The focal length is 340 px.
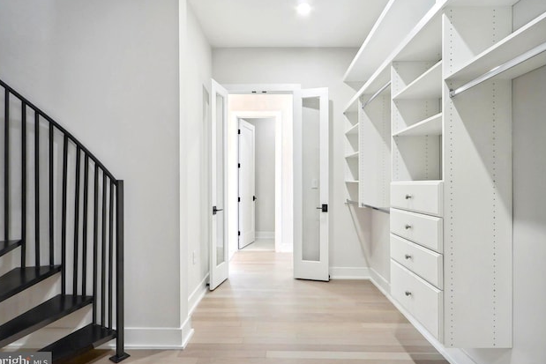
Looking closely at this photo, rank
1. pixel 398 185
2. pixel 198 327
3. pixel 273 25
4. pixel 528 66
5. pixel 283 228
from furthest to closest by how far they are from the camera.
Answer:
pixel 283 228 → pixel 273 25 → pixel 198 327 → pixel 398 185 → pixel 528 66

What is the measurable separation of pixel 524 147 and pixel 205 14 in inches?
117

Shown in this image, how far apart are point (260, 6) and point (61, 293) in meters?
2.92

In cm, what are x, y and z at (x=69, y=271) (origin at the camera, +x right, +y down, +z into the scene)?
(-142, 62, 232)

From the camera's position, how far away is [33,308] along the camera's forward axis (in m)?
2.06

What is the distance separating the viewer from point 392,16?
101 inches

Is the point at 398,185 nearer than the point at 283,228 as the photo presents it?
Yes

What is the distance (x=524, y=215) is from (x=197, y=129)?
274cm

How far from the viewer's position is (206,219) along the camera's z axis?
369cm

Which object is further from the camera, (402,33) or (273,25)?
(273,25)

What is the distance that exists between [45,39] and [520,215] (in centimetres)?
311

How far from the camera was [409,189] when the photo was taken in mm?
2024

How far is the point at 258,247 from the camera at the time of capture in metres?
6.08

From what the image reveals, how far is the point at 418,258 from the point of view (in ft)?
6.25

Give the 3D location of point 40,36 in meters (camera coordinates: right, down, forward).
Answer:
(-1.63, -1.02, 2.35)

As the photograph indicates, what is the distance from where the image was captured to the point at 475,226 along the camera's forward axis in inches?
65.8

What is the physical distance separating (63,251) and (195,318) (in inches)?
47.3

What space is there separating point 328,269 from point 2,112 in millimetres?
3413

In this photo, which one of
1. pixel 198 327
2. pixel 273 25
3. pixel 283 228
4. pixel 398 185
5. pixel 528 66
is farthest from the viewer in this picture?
pixel 283 228

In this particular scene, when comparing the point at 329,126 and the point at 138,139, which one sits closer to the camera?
the point at 138,139

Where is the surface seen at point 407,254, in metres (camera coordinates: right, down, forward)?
(0.82, 0.44, 2.04)

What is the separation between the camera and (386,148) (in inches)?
128

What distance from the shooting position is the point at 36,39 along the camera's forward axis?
2351 millimetres
